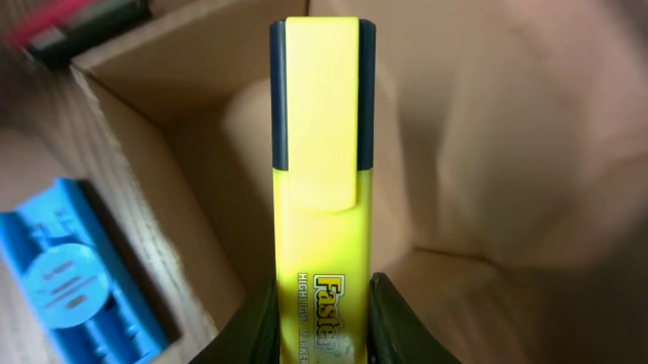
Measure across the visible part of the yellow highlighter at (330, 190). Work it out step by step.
Real size ~ 2.2 cm
Edges: (273, 190), (371, 190)
Apparent size = 371 - 273 = 98 px
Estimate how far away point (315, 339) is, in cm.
7.8
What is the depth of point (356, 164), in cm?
7.2
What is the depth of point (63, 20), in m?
0.24
